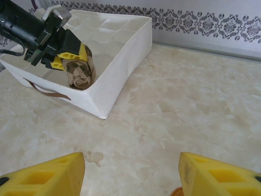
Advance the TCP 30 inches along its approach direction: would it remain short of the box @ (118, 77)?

No.

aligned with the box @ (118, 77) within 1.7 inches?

No.

